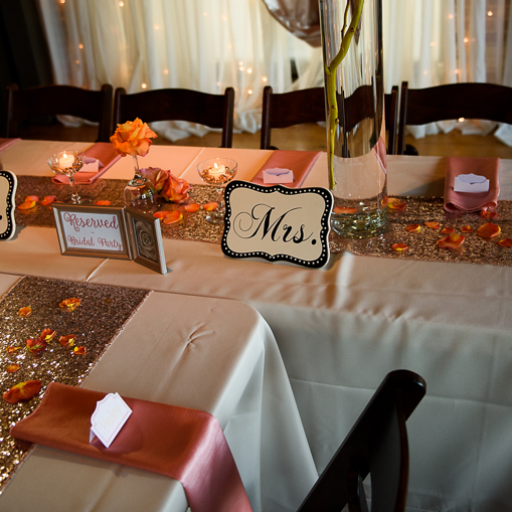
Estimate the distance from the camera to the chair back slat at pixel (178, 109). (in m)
I'd estimate 2.61 m.

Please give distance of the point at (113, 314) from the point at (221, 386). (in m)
My estimate is 0.32 m.

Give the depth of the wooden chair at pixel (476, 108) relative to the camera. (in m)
About 2.37 m from the camera.

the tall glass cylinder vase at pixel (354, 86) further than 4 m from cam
no

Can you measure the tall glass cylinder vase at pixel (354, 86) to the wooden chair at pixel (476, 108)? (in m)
Looks like 0.82 m.

